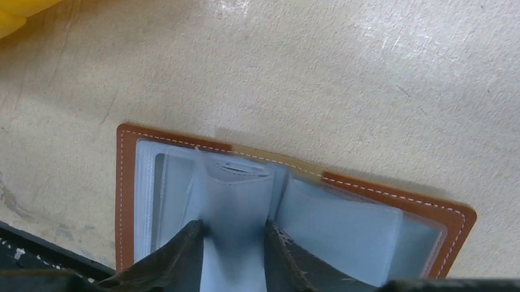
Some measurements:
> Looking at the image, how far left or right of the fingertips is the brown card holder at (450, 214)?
9.3 cm to the right
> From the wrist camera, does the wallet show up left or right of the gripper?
right
